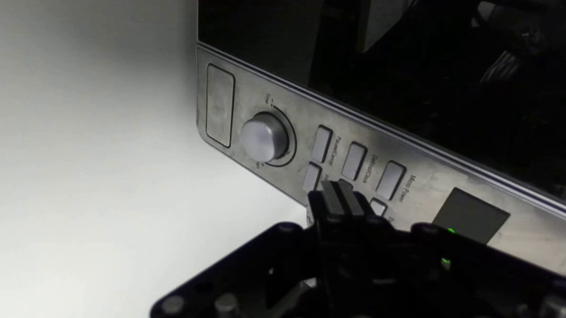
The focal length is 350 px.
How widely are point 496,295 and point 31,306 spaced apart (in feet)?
0.96

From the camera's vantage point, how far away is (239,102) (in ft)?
0.79

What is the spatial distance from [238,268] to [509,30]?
0.13 meters

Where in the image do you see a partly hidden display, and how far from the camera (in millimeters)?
(470, 213), 165 millimeters

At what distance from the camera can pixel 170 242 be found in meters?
0.35

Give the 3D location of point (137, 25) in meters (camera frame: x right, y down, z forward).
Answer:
(-0.090, -0.083, 0.218)

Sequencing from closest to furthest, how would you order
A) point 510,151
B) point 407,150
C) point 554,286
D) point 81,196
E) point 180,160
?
point 554,286 < point 510,151 < point 407,150 < point 81,196 < point 180,160

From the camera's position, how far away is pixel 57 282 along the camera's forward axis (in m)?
0.26

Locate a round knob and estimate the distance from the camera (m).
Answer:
(264, 138), 0.221 m

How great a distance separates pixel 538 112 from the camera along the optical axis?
13.6 cm

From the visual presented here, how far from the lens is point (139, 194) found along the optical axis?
0.29 m

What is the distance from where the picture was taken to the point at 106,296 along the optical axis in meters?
0.31

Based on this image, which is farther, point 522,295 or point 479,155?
point 479,155

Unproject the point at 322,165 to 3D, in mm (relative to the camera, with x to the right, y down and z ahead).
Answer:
(24, 4, 212)

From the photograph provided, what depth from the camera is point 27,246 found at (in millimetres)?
228

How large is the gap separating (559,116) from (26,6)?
0.773 ft

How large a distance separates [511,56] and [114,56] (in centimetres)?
20.8

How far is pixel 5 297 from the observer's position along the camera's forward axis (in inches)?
9.14

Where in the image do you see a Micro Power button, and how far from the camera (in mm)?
[391, 180], 185 mm
